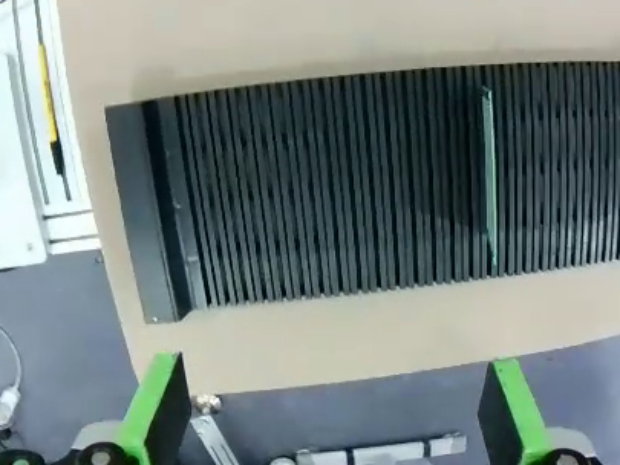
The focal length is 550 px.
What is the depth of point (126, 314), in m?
0.471
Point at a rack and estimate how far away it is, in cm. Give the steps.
Pixel: (297, 204)
Opposite edges: (396, 70), (422, 286)
Apparent span = √((422 - 396)² + (286 - 70)²) = 218 px
Real span ≈ 17.7 cm
Depth = focal length · real span / apparent span = 550 · 17.7 / 218 = 44.7 cm
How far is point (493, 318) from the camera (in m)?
0.484
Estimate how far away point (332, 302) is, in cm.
47.1
